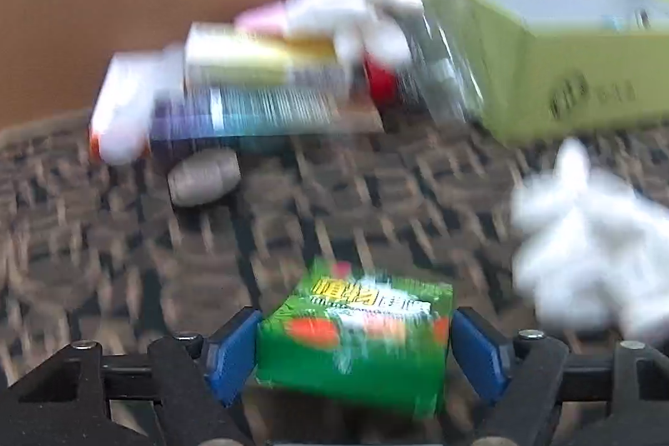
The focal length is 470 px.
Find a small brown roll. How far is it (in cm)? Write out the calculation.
Position in the image: (204, 176)
Edges: (167, 185), (240, 169)
Apparent size = √((240 - 167)² + (185 - 169)²) = 75 px
True size ≈ 4.2 cm
Distance from the camera = focal length × true size / apparent size = 470 × 4.2 / 75 = 26.3 cm
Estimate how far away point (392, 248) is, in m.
0.234
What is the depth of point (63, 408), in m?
0.062
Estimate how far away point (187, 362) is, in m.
0.088
